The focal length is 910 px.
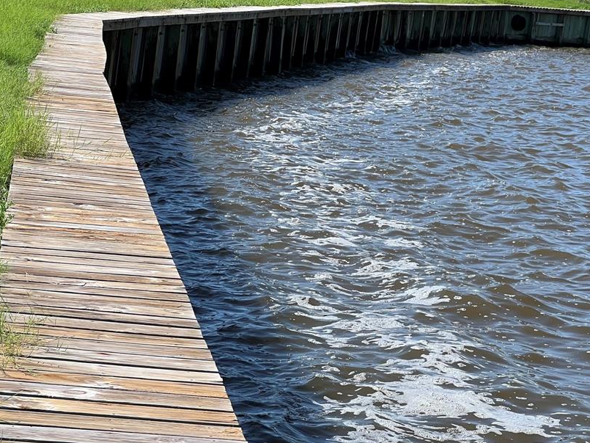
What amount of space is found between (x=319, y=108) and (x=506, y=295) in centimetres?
945

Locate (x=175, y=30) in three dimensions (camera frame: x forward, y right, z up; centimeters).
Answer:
(1709, -226, 361)

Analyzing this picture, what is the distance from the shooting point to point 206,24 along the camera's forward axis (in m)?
18.2

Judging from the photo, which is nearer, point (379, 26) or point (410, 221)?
point (410, 221)

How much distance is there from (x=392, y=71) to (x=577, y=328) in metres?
16.8

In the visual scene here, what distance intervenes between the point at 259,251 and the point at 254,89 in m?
10.5

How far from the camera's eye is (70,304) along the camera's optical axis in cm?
456

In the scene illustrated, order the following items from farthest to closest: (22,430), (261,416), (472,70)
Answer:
(472,70)
(261,416)
(22,430)

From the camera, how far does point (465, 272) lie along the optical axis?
876 centimetres

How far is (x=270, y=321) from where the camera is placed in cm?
735

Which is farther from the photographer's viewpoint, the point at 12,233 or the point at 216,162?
the point at 216,162

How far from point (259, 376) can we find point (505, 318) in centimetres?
254

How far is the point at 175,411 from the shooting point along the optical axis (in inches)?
144

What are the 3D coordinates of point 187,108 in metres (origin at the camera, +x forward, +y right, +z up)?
(15.96, -1.89, 1.98)

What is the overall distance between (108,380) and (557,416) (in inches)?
142

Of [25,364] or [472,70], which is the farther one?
[472,70]

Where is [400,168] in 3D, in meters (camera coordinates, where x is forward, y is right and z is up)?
(12.70, 1.48, 0.74)

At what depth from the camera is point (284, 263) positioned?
8621 millimetres

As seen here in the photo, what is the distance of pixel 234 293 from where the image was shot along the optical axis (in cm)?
785

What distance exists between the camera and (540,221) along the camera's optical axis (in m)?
10.8

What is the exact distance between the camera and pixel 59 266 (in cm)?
500

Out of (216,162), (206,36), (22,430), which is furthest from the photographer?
(206,36)

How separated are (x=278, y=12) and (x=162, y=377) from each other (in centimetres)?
1756
